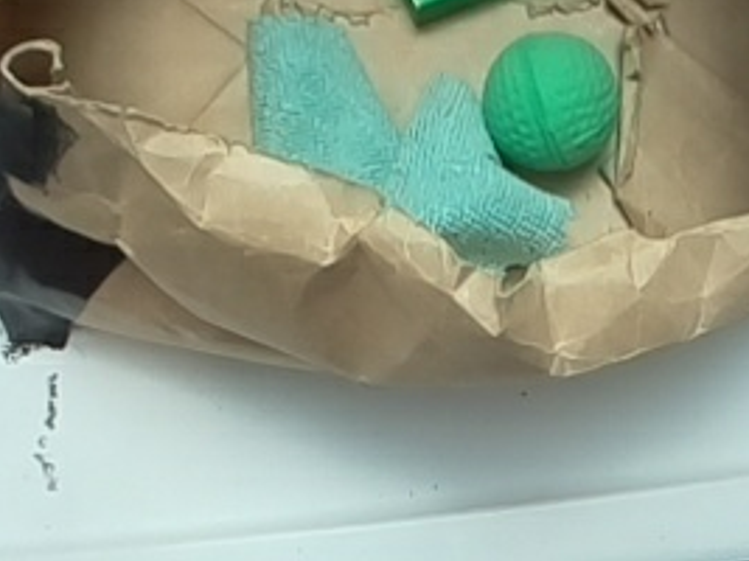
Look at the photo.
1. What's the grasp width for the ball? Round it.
The width across the ball works out to 4 centimetres.
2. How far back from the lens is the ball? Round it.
In this image, the depth of the ball is roughly 27 centimetres.
